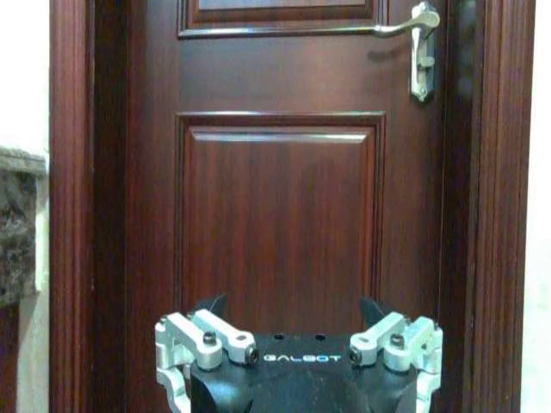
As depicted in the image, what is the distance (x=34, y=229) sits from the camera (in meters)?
0.52

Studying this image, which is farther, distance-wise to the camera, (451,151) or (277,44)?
(277,44)

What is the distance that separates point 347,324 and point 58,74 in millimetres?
668

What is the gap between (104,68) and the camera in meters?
0.55

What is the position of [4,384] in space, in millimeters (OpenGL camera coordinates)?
(-522, -246, -527)

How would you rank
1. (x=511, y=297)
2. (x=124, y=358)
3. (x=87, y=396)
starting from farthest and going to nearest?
(x=124, y=358) → (x=87, y=396) → (x=511, y=297)

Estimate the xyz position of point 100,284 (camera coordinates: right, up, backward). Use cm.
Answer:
(-35.8, -11.0, -55.1)

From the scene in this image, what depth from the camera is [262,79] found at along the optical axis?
1.952ft

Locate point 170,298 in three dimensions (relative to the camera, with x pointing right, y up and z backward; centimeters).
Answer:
(-24.3, -14.5, -61.8)

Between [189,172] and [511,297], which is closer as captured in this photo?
[511,297]

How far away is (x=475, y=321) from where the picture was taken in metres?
0.46

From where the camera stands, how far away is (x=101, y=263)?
0.55 meters

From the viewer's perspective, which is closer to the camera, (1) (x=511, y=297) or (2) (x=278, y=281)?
(1) (x=511, y=297)

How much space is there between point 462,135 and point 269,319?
1.494 feet

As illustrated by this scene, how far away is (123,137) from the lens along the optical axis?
0.60m

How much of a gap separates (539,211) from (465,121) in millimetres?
156

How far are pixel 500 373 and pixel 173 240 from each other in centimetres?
62.8

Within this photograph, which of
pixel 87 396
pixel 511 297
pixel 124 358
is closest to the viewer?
pixel 511 297

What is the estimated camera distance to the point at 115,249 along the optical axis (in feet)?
1.93

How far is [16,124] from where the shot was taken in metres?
0.52

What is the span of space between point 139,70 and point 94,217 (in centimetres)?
26.4

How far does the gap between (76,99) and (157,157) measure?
16.2 centimetres

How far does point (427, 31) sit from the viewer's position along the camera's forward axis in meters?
0.53
